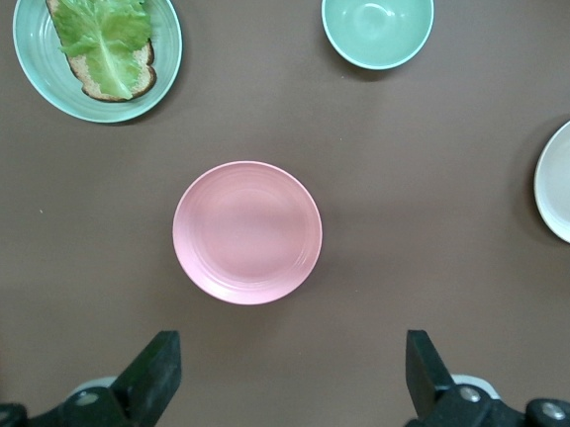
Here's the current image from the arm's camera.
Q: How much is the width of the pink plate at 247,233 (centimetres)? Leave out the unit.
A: 19.9
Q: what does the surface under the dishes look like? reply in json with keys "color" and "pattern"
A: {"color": "grayish brown", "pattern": "plain"}
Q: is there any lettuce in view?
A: yes, on the bread
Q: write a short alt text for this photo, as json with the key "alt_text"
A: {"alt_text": "top-down view of dishes on a plain tabletop, including a pink plate in the middle and a green plate holding bread and lettuce"}
